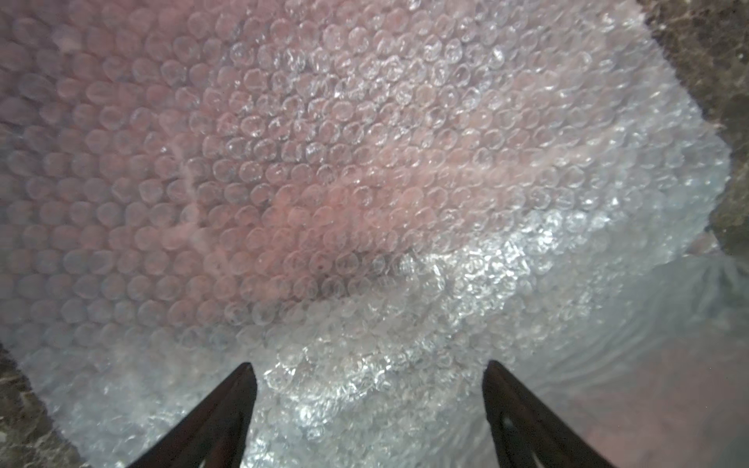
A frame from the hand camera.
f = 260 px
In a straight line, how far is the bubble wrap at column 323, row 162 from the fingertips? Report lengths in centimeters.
8 cm
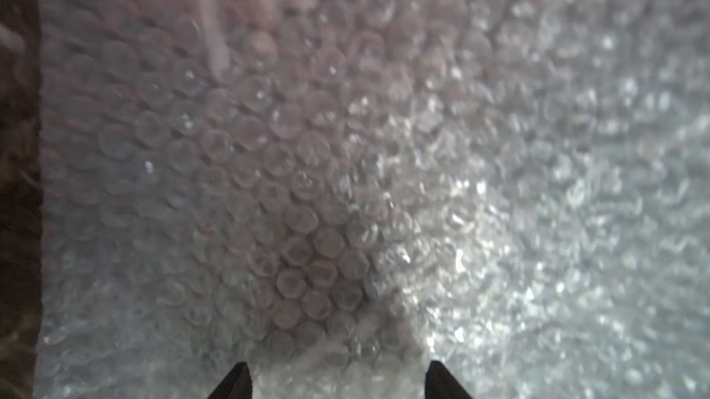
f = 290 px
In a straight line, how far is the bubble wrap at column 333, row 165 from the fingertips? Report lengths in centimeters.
6 cm
